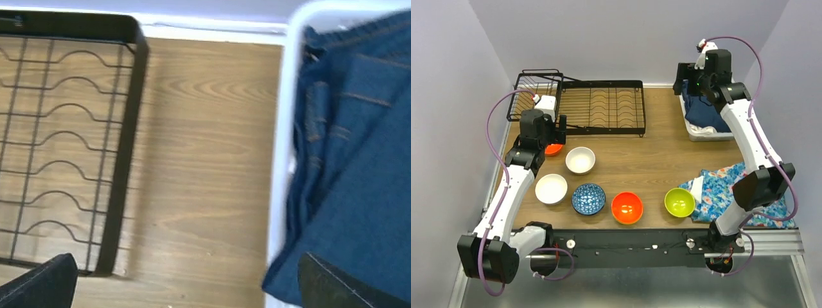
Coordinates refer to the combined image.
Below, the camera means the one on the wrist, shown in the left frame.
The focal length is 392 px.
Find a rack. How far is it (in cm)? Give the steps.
Pixel: (9, 151)
Opposite edges: (2, 262), (15, 11)
Size in pixels = sqrt((15 - 2)^2 + (262 - 11)^2) = 251 px
Real size: about 29.7 cm
Depth = focal length * real size / size in pixels = 392 * 29.7 / 251 = 46.4 cm
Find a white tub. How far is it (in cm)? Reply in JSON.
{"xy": [279, 220], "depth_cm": 32.8}
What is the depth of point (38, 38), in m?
0.500
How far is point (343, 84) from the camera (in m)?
0.347
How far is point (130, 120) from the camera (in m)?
0.452
